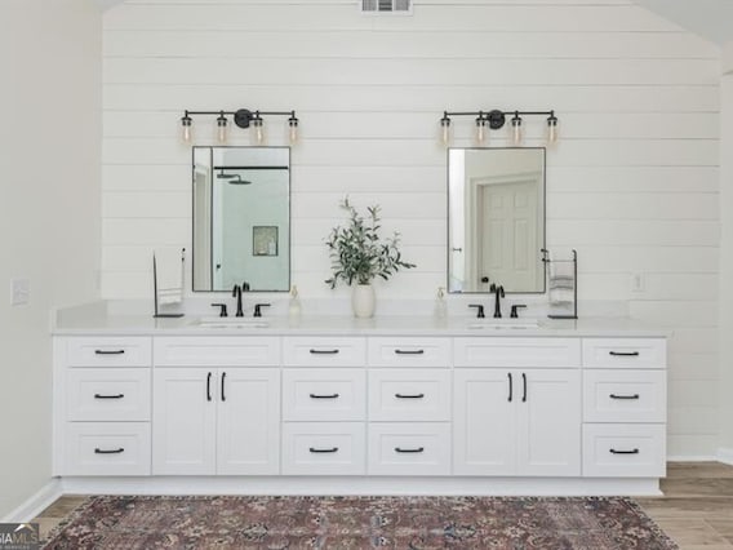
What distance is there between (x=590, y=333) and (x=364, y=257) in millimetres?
1346

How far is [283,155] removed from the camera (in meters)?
3.87

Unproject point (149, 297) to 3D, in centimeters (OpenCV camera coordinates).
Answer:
(-136, 14, 390)

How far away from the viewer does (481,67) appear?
386 centimetres

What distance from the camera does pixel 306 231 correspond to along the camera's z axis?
3884mm

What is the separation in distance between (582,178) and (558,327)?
1.04m

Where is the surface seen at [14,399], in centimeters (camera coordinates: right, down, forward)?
(-165, 58, 294)

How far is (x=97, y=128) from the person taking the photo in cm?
379

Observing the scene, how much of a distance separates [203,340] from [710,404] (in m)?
3.09

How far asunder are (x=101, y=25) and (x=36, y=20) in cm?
77

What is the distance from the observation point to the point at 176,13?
3860 millimetres

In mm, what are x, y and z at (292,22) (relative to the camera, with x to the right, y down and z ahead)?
(-459, -1561, 3857)

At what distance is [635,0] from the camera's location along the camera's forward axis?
3.80 metres

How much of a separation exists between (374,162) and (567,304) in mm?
1468

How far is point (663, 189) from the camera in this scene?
3844 millimetres

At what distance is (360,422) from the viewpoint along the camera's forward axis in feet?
10.7

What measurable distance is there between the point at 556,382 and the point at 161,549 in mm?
2063

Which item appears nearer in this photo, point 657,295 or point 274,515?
point 274,515

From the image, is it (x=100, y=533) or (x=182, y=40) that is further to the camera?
(x=182, y=40)

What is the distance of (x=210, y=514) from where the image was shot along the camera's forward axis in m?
3.08
